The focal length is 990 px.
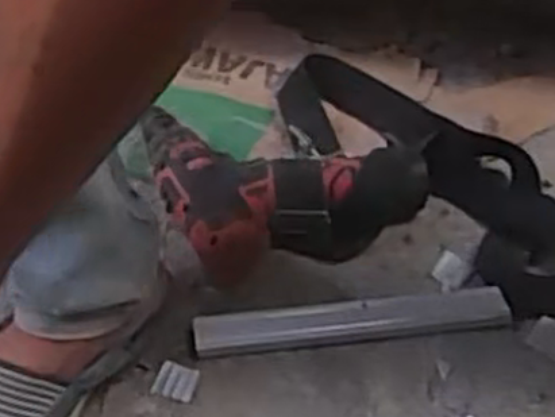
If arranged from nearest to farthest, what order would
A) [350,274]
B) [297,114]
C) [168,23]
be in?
1. [168,23]
2. [350,274]
3. [297,114]

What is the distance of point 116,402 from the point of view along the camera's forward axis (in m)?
0.691

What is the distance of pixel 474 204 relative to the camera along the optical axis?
0.840 m

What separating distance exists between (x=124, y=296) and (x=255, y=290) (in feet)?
0.457

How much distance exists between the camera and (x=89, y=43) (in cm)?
30.9

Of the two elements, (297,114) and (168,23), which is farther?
(297,114)

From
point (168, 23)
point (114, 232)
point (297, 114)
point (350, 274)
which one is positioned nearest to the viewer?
point (168, 23)

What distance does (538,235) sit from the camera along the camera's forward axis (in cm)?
80.6

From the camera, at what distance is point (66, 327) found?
62.1cm

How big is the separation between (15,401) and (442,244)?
356 mm

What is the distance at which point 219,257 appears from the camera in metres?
0.755

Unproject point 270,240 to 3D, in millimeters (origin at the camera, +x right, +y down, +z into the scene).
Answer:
(-5, 25, 760)

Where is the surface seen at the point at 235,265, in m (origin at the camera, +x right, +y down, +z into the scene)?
(-0.032, 0.043, 0.755)

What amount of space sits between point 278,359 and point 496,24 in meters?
0.426

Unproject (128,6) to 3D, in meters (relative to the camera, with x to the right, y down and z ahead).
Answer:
(-0.045, -0.061, 0.302)

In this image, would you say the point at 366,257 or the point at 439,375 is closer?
the point at 439,375

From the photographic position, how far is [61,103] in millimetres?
323

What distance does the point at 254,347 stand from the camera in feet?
2.380

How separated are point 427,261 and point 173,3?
0.516m

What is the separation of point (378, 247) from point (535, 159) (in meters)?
0.166

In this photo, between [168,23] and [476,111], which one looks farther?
[476,111]

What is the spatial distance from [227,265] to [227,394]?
104 mm

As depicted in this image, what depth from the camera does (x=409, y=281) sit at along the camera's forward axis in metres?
0.771
